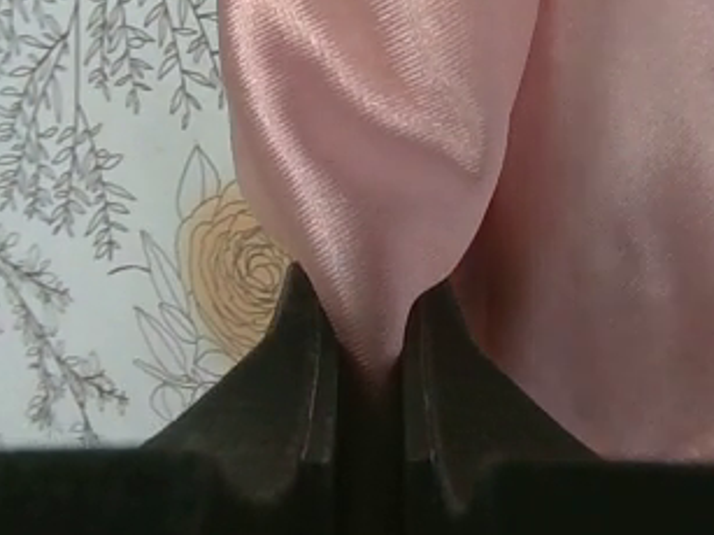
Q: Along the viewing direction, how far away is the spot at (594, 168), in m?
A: The spot at (594, 168) sits about 0.133 m away.
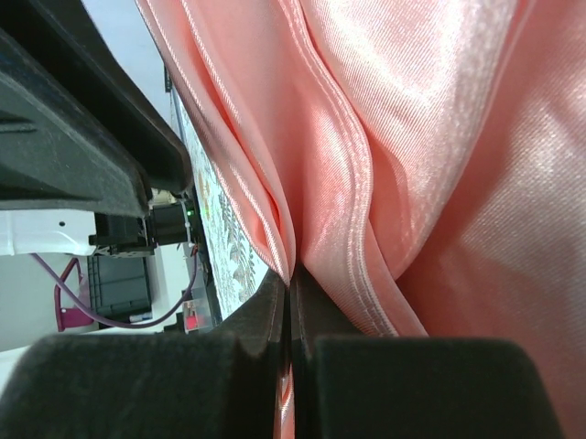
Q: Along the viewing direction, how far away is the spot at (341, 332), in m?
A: The spot at (341, 332) sits about 0.077 m away.
